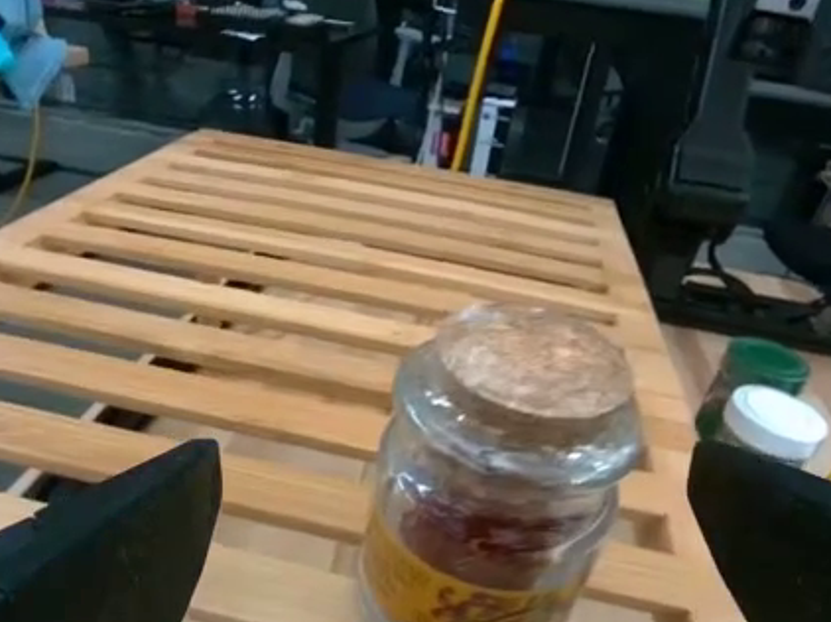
Scanning the photo from left to right, which object comes up first: the cork stopper or the green-lidded jar near <759, 363>?
Options: the cork stopper | the green-lidded jar
the cork stopper

Would the left-right distance between the tan-lidded jar near <509, 445> and the green-lidded jar near <759, 363> start shrinking if the tan-lidded jar near <509, 445> rolled toward the right of the picture?
Options: no | yes
yes

A point one quarter of the way from the tan-lidded jar near <509, 445> toward the lid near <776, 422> lies on which side of the tan-lidded jar near <509, 445>, right or left?
Options: right | left
right

A crop window is centered on the cork stopper. To re-center it on the lid, which way should it slide, left or right?
Options: right | left
right

